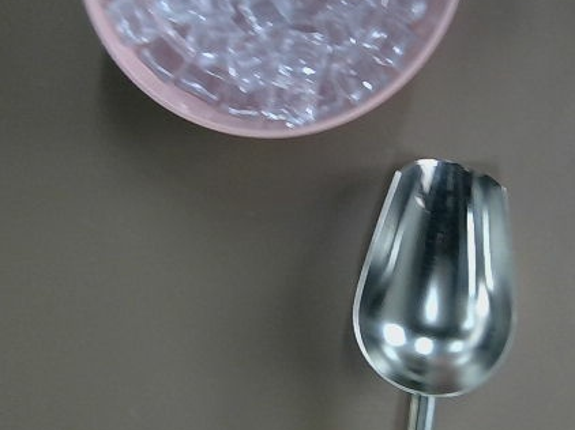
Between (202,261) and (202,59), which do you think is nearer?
(202,59)

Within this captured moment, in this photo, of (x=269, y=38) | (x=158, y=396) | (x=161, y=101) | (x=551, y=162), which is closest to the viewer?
(x=161, y=101)

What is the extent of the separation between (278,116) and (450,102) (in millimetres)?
123

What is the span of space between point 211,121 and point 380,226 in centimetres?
12.2

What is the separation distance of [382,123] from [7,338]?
0.952ft

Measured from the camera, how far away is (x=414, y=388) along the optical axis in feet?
1.210

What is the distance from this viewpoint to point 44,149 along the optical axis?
0.431m

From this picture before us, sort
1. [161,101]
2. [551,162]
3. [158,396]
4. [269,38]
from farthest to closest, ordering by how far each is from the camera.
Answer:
[158,396] > [551,162] > [269,38] > [161,101]

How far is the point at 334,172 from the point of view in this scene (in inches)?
16.28

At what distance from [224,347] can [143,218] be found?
0.334 ft

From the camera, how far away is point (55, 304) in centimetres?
43.8

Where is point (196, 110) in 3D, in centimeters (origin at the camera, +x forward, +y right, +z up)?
(34.6, -4.9, 5.7)

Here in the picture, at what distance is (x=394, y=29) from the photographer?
13.97 inches

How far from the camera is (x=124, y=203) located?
429 millimetres

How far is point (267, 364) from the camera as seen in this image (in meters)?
0.427

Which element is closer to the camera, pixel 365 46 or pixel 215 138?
pixel 365 46

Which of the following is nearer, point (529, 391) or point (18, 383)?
point (529, 391)

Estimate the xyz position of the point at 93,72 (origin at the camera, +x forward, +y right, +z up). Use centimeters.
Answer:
(42.4, -12.7, 9.3)

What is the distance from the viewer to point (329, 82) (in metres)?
0.359

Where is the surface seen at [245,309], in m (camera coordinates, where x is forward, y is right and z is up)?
(0.426, -0.027, -0.063)

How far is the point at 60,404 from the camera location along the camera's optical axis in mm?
442

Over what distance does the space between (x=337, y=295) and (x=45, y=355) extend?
201 mm
